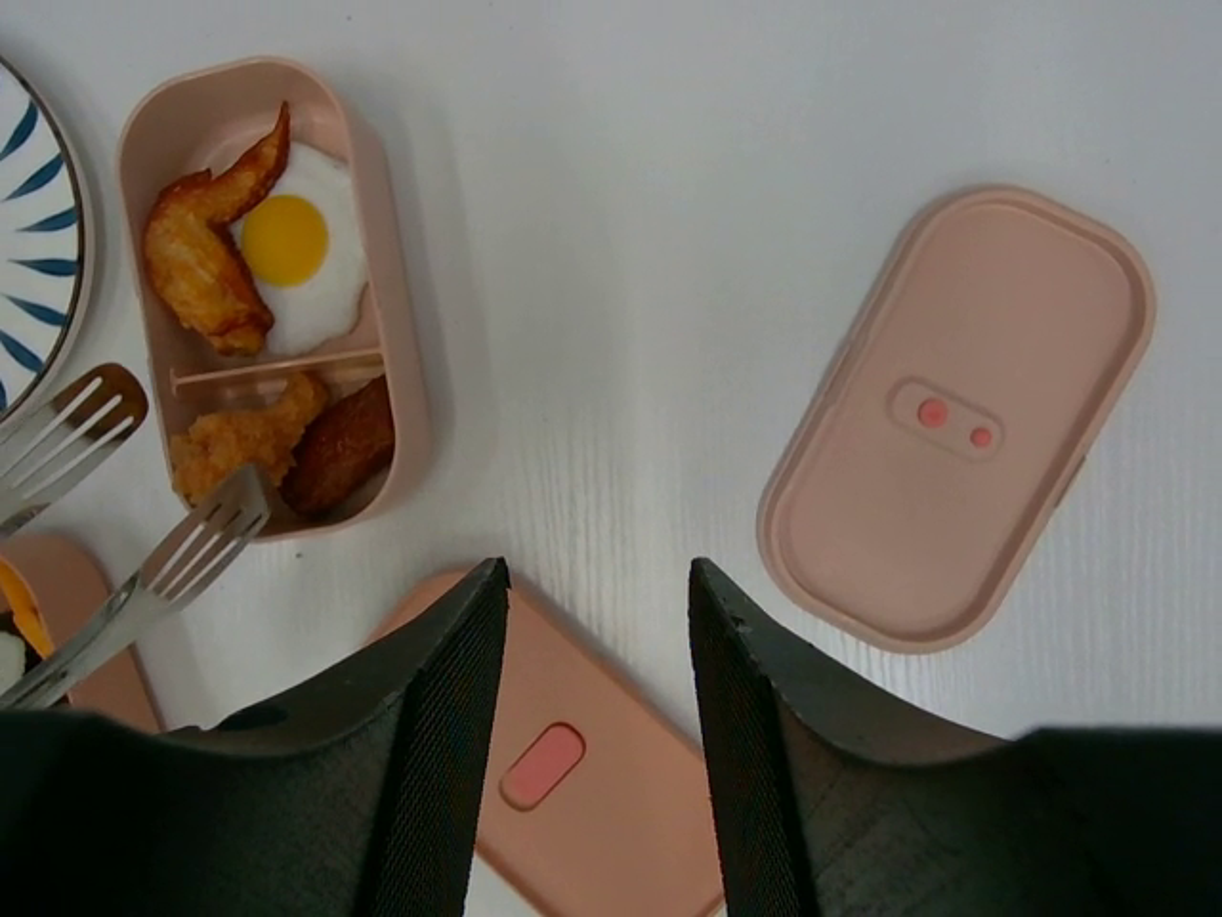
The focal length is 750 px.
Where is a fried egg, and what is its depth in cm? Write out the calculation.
Pixel: (298, 239)
Edge pixels: (283, 173), (330, 338)
Span in pixels = sqrt((330 - 283)**2 + (338 - 173)**2) = 172 px
True span ~ 7.5 cm
Depth = focal length * true span / span in pixels = 750 * 7.5 / 172 = 32.7 cm
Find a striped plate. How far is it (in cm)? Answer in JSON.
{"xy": [44, 209], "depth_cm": 34.1}
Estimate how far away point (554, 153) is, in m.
0.318
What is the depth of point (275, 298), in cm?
32.7
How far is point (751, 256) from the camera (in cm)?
31.0
